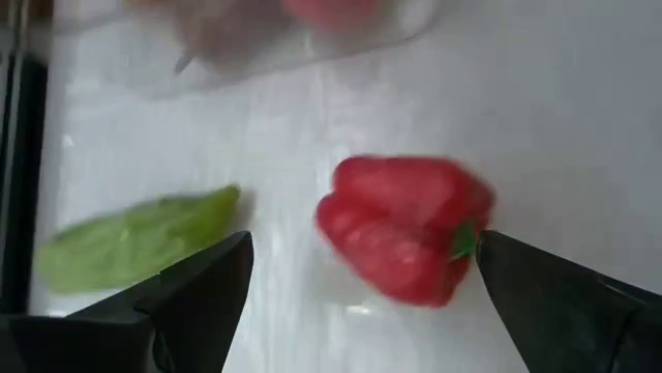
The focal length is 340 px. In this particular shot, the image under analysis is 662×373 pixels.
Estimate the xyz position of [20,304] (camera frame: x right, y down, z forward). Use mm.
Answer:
(-224, 81, 237)

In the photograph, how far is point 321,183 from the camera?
7.95 inches

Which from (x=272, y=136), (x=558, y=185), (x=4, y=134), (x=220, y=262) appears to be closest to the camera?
(x=220, y=262)

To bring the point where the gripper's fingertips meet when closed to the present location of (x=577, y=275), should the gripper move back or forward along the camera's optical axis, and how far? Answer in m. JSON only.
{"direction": "back", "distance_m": 0.036}

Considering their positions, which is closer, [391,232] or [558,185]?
[391,232]

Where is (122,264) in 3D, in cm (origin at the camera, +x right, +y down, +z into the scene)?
(-11.6, 4.1, 18.2)

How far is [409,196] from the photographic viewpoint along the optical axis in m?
0.13

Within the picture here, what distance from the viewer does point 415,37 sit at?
200mm

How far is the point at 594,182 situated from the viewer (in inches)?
6.73

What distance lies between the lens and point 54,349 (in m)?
0.04

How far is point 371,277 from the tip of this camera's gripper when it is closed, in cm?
3.0

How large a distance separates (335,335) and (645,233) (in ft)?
0.55

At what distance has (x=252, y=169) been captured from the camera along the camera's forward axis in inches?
8.38

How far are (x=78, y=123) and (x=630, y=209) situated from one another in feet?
1.15

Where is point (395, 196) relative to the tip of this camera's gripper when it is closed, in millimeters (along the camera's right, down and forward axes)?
(15, -17, 27)

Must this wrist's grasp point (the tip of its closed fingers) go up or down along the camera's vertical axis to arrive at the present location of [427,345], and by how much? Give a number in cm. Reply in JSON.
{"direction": "down", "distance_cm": 6.4}

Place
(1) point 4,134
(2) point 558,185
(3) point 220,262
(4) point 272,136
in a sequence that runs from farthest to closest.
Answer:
(1) point 4,134, (4) point 272,136, (2) point 558,185, (3) point 220,262

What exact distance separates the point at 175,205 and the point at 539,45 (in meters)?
0.22

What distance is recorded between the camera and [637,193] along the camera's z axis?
0.545ft

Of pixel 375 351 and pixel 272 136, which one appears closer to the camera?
pixel 375 351

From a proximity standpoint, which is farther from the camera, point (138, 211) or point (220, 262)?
point (138, 211)

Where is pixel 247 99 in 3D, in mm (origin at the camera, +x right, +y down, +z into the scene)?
(-57, -59, 219)

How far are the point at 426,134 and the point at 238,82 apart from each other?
0.13m

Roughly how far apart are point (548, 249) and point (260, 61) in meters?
0.20

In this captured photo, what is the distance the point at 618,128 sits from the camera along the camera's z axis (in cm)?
17.1

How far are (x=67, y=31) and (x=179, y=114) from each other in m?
0.12

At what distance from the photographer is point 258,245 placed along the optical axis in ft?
0.68
